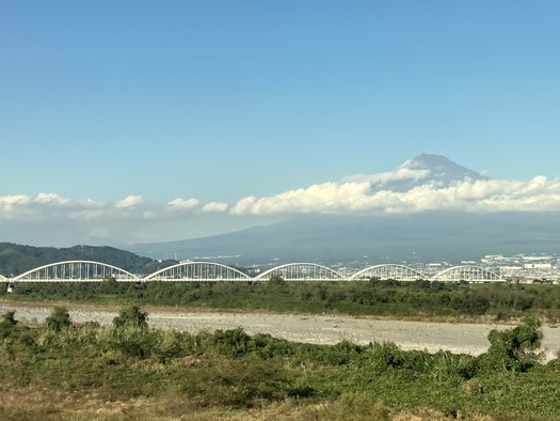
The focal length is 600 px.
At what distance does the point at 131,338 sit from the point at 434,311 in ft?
126

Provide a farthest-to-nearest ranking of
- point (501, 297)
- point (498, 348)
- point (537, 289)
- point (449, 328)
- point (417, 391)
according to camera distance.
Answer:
point (537, 289) → point (501, 297) → point (449, 328) → point (498, 348) → point (417, 391)

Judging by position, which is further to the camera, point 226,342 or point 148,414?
point 226,342

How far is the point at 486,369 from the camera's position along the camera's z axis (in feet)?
65.4

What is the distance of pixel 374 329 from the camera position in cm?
4618

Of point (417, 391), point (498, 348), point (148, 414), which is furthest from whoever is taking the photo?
point (498, 348)

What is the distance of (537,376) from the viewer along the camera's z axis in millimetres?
18623

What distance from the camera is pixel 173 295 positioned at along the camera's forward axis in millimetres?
74476

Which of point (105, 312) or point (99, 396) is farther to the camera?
point (105, 312)

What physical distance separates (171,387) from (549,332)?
35.4 m

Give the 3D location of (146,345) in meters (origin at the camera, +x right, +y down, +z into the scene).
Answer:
(-5.25, 5.32, 23.39)

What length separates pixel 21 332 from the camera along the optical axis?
3017 cm

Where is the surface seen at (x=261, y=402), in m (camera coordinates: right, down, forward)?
(-0.47, 4.90, 15.32)

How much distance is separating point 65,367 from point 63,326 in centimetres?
1426

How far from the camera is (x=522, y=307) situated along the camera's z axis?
56.7 meters

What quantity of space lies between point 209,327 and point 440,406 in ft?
106

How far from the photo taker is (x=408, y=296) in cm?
6278

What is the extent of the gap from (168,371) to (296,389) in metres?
5.43

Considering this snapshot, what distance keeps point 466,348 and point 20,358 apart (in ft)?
78.5

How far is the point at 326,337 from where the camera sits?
39.1m

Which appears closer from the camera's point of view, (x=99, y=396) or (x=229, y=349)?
(x=99, y=396)

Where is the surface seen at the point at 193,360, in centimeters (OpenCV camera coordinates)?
(-324, 561, 2230)

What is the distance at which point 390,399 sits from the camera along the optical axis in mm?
15752
